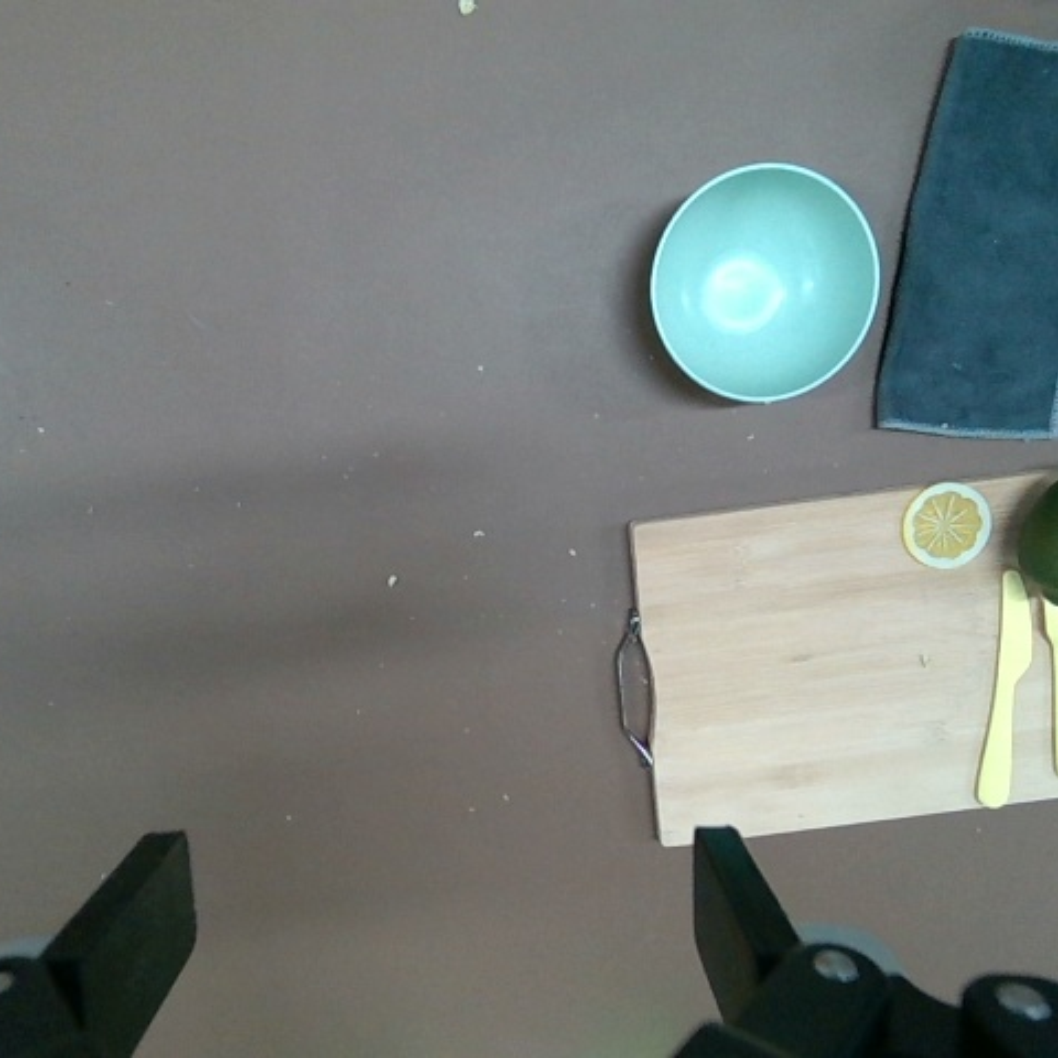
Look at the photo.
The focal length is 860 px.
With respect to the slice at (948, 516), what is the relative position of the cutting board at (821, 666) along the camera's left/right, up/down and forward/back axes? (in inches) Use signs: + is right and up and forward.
-3.0, -4.0, 0.9

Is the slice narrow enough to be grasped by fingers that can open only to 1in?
no

